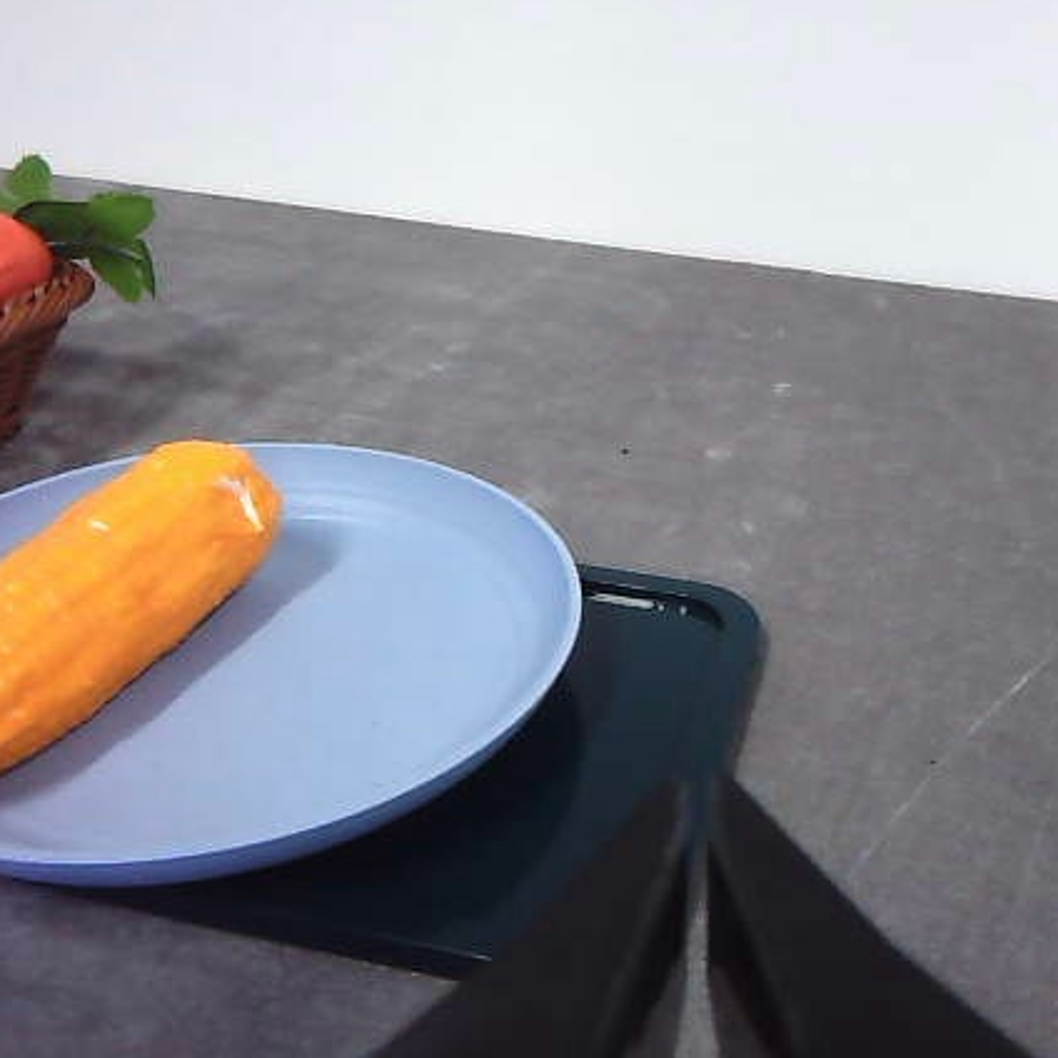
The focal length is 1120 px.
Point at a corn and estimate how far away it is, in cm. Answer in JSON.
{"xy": [63, 622], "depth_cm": 28.0}
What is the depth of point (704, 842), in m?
0.256
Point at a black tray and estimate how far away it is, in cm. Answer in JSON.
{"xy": [647, 704], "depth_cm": 33.2}
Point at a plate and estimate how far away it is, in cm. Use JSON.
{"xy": [407, 617], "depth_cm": 35.2}
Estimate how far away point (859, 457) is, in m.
0.489
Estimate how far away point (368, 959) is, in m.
0.253
